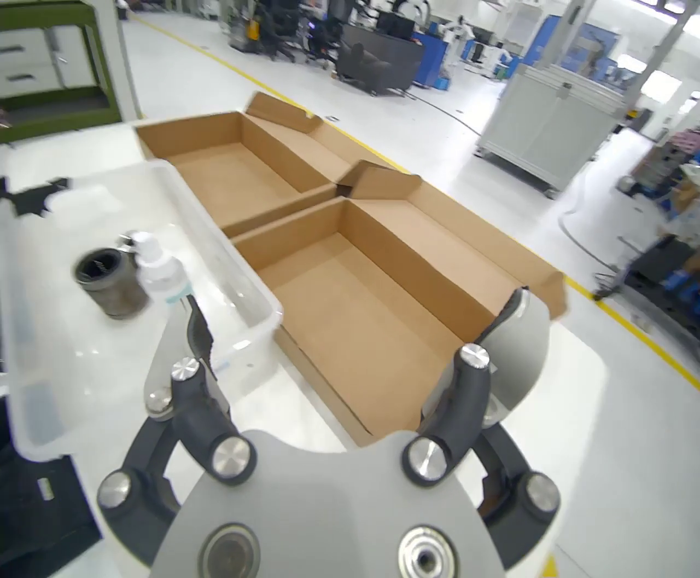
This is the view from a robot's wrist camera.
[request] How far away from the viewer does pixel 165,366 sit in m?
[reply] Roughly 0.09 meters from the viewpoint.
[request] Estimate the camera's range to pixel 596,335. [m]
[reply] About 1.21 meters.
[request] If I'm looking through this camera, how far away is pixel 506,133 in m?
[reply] The depth is 2.07 meters.
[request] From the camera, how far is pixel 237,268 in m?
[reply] Around 0.27 meters.
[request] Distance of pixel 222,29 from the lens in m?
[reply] Close to 3.81 meters.
